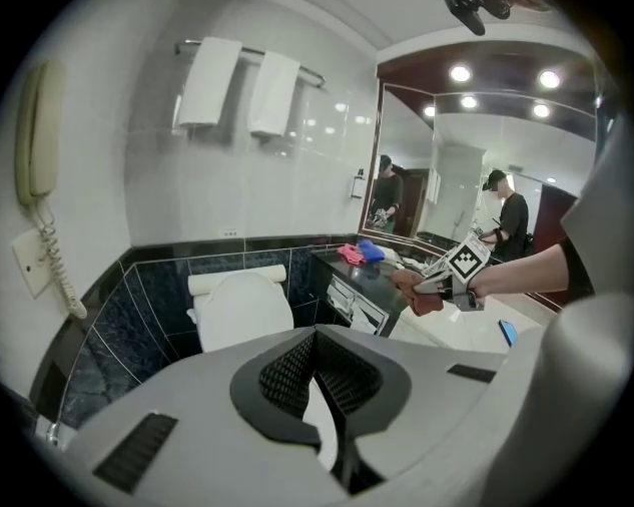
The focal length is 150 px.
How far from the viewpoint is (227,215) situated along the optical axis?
0.527 m

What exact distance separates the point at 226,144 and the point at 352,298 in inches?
30.35

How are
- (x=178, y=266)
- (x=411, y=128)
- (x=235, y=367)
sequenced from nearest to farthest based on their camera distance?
(x=235, y=367)
(x=178, y=266)
(x=411, y=128)

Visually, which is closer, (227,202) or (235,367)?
(235,367)

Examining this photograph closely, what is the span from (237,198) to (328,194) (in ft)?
1.437

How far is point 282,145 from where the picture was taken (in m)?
0.533

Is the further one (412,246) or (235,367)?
(412,246)

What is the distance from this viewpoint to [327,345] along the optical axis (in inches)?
3.56

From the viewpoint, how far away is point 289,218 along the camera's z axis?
27.01 inches

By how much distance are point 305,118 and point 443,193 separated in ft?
3.196

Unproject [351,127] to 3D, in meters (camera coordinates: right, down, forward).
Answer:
(0.185, -0.673, 0.661)

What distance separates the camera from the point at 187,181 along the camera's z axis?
397mm

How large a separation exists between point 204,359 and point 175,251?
2.057 ft

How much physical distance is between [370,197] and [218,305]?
0.968 metres

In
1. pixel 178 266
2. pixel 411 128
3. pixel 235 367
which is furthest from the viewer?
pixel 411 128

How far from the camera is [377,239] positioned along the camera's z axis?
971 mm

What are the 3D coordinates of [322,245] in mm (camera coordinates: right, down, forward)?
(28, -43, 857)

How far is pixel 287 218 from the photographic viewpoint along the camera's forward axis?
68.1 cm

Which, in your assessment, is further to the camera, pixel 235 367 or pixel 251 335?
pixel 251 335

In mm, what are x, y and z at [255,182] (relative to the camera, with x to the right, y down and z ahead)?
(-240, -279, 538)

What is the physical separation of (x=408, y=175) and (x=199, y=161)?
1.097 meters

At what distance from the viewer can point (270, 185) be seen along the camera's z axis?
1.889ft

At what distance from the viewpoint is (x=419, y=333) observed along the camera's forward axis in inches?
15.16
